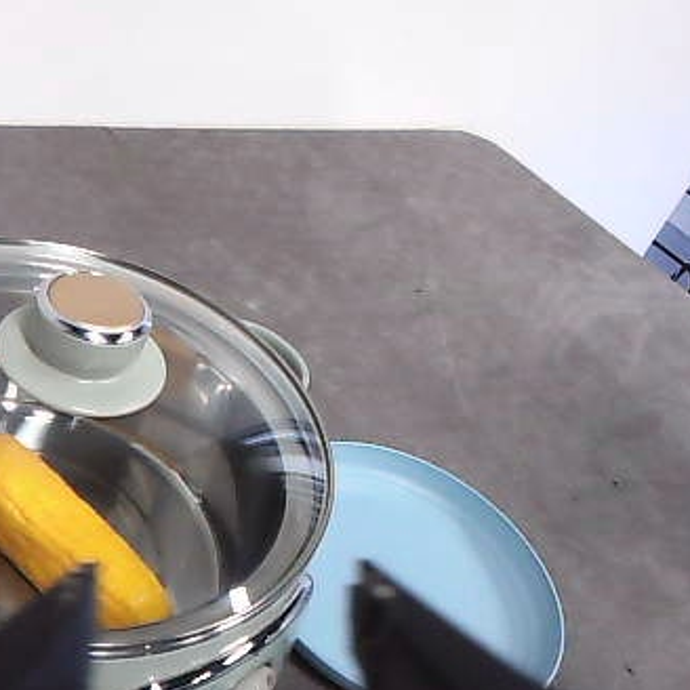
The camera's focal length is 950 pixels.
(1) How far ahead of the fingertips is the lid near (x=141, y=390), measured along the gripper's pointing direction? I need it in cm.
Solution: Still 24.8cm.
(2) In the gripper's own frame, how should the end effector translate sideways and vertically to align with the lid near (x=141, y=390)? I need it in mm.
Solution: Move 34mm to the left and 57mm down.
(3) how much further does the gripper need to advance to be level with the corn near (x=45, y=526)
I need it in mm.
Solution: 264mm ahead.
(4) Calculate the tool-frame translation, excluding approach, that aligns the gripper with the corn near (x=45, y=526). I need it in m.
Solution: It's 0.080m to the left and 0.126m down.
